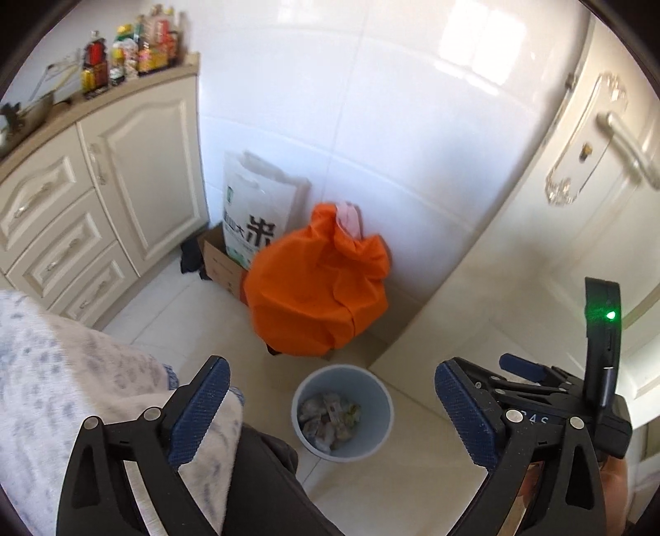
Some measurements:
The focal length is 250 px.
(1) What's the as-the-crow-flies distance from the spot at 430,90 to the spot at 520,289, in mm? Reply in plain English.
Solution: That's roughly 392 mm.
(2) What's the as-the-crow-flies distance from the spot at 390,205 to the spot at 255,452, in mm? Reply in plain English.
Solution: That's roughly 542 mm.
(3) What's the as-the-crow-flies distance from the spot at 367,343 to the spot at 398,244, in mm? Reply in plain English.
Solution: That's roughly 461 mm.
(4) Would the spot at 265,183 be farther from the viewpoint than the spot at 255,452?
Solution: Yes.
